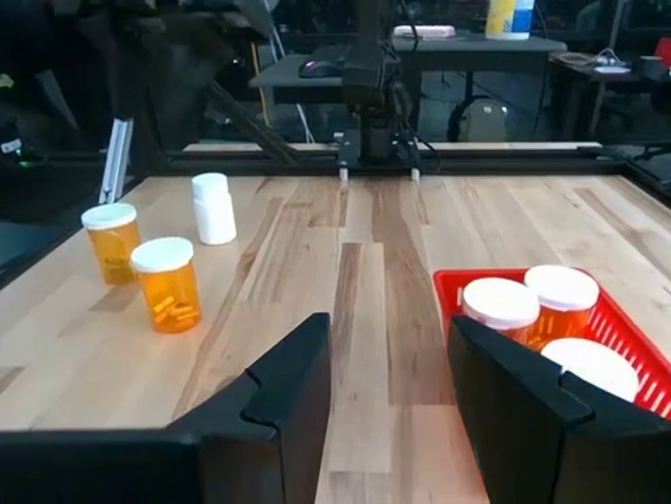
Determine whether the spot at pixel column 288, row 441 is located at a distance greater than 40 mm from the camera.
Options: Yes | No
Yes
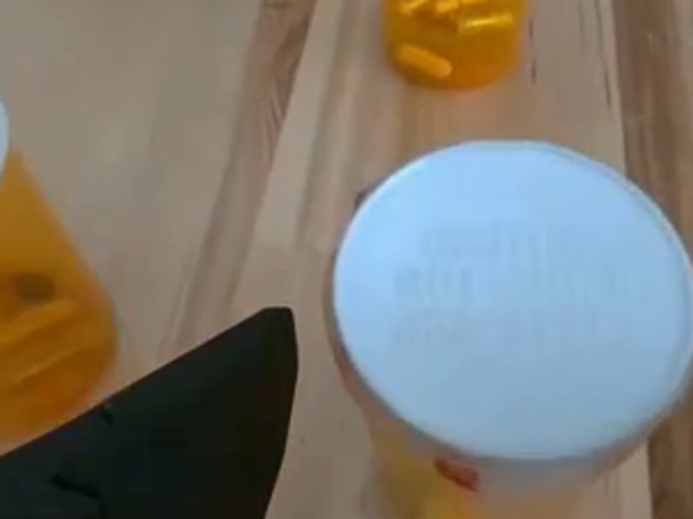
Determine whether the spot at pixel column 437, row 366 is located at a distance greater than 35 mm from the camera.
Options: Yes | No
Yes
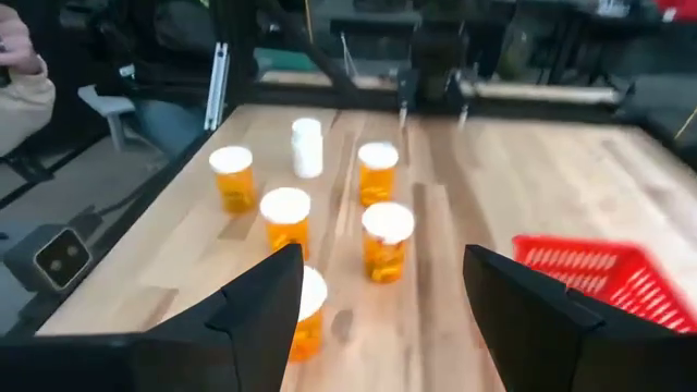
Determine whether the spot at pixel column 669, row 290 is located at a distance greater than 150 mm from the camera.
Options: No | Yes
Yes
